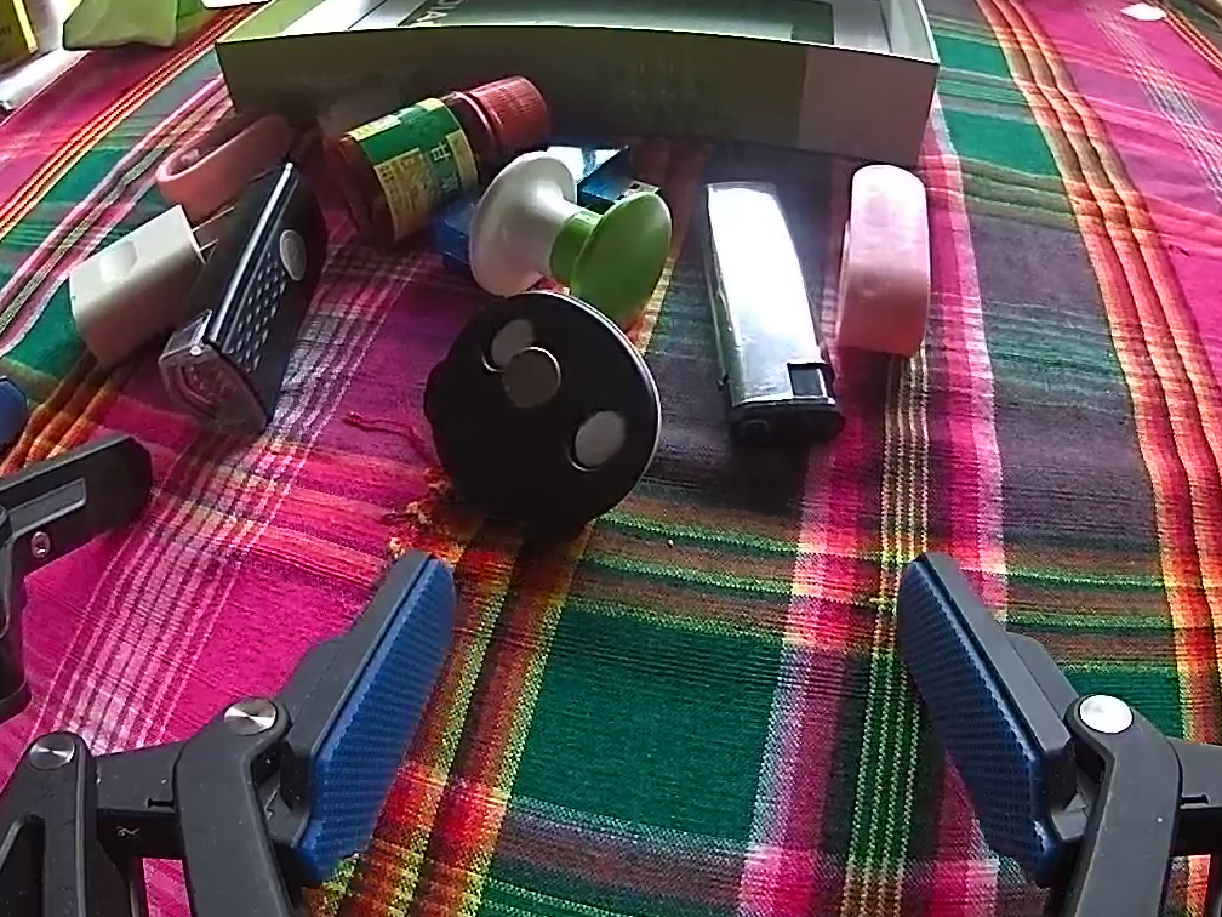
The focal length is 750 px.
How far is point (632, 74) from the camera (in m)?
0.201
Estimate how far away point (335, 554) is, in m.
0.125
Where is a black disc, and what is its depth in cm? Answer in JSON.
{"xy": [542, 404], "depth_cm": 12.7}
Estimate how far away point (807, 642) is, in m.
0.115
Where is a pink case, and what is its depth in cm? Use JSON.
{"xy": [886, 245], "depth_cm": 14.9}
